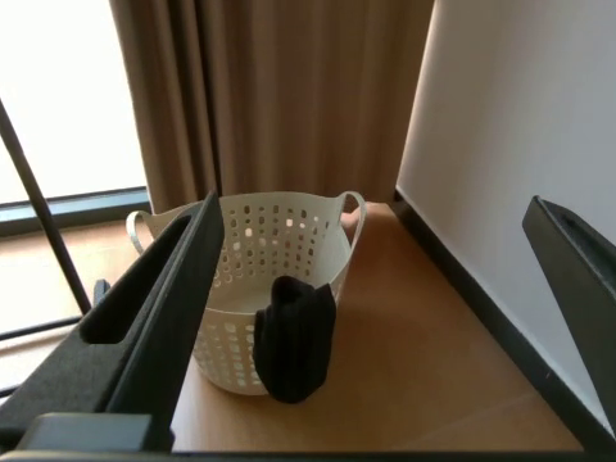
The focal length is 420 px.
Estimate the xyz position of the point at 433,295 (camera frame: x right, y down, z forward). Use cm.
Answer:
(35.3, 18.2, 113.7)

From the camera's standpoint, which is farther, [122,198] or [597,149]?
[122,198]

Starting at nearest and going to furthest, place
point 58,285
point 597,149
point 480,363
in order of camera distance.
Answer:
point 597,149
point 480,363
point 58,285

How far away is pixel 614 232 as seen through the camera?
0.707 metres

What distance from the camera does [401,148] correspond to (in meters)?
1.365

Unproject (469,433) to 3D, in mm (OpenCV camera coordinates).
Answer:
(327, 411, 810)

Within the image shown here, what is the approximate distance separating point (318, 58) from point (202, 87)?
0.327m

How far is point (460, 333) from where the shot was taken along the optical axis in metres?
1.025

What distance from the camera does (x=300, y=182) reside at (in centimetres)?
133.7

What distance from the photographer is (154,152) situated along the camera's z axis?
1.129 meters

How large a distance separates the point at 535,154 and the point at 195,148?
85.7 cm

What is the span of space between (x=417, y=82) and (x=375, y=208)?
1.528ft

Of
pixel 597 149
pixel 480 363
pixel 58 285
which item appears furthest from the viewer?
pixel 58 285

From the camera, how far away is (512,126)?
899 mm

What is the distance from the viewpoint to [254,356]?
2.415 feet

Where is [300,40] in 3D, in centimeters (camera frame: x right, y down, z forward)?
(-1.6, -50.5, 109.9)

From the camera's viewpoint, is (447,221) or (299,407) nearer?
(299,407)

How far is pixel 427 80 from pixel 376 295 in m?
0.638

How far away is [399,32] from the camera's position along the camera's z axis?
3.872 feet

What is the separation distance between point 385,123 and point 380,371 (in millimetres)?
781

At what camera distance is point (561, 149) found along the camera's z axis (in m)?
0.787

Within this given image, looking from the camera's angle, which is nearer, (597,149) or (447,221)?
(597,149)

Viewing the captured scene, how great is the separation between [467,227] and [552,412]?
499 mm
